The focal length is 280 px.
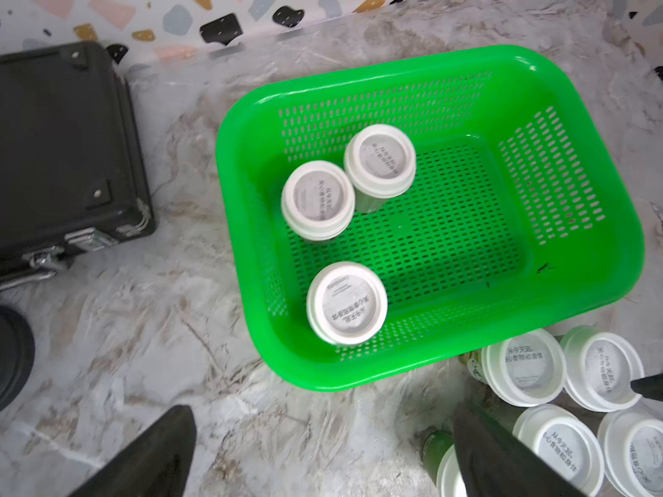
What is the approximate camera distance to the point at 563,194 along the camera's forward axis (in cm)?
31.2

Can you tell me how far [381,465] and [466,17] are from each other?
592 mm

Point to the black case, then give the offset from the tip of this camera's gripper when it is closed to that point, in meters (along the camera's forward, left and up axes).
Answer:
[24, 142], offset (0.173, 0.299, 0.151)

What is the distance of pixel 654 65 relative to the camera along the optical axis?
1.536ft

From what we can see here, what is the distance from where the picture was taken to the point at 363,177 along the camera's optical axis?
0.871 feet

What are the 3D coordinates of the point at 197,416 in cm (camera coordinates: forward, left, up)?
(27.7, 13.8, -16.2)

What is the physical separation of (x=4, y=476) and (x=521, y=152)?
627mm

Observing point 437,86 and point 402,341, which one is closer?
point 402,341

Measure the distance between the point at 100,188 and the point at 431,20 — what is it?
0.497m

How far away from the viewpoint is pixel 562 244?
318 mm

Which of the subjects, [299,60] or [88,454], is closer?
[88,454]

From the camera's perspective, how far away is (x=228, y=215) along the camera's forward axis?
23.2 cm

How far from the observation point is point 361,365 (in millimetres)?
219

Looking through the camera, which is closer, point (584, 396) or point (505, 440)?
point (505, 440)

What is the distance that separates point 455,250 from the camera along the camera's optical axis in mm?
345

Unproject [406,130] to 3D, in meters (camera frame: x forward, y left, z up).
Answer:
(0.351, -0.092, 0.136)

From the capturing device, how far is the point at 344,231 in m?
0.335

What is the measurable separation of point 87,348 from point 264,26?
0.443m
